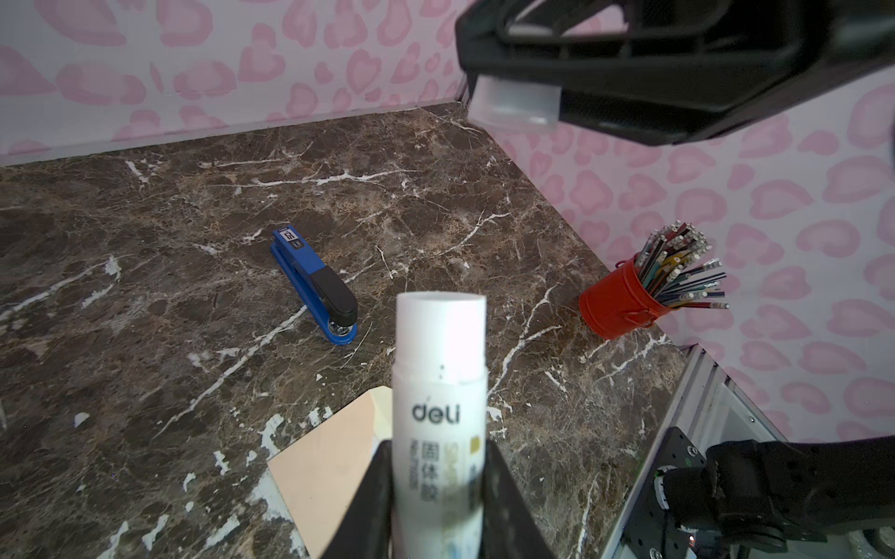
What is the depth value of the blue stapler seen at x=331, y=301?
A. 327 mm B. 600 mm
A. 327 mm
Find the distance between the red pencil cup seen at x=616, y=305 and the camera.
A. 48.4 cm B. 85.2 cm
A. 48.4 cm
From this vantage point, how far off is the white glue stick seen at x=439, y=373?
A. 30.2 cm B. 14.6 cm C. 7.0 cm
C. 7.0 cm
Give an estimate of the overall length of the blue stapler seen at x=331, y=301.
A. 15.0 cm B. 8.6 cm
A. 15.0 cm
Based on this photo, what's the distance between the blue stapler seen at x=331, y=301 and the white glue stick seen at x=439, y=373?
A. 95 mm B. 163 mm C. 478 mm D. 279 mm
D. 279 mm
